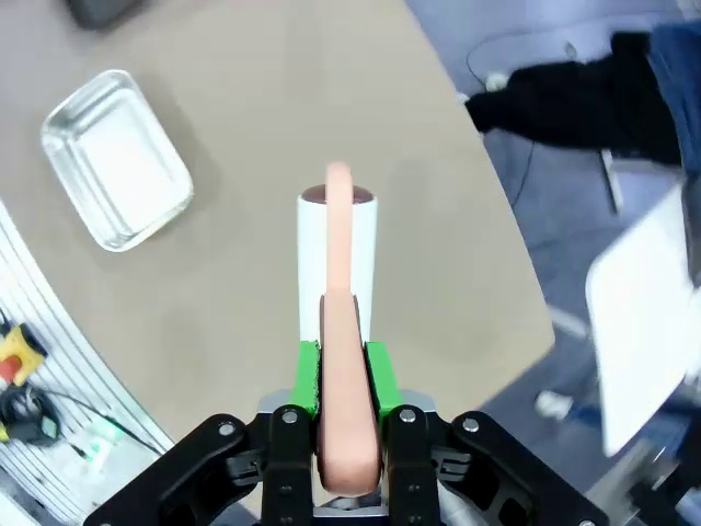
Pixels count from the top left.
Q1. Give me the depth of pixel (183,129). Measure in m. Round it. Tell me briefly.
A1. In camera coordinates, pixel (183,129) has a depth of 0.42 meters.

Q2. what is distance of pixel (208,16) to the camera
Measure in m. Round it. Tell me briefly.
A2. Seen from the camera, pixel (208,16) lies at a depth of 0.40 meters.

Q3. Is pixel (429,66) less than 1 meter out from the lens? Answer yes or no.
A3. Yes

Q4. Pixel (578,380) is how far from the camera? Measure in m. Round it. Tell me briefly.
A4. The distance from the camera to pixel (578,380) is 1.64 meters.

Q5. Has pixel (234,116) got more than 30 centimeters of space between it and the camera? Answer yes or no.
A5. Yes

